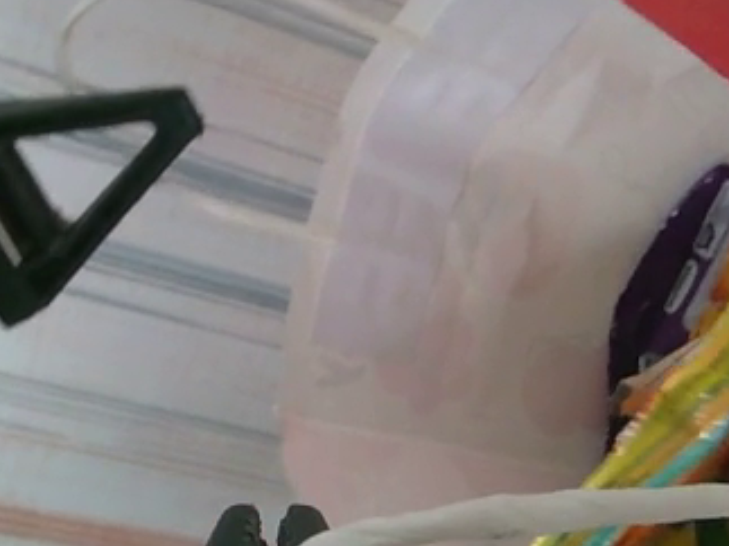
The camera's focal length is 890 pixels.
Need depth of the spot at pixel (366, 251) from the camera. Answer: about 33.6 cm
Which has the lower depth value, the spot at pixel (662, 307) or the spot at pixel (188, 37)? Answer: the spot at pixel (662, 307)
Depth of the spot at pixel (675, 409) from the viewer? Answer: about 19.5 cm
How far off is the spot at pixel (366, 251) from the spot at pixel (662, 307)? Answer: about 11.5 cm
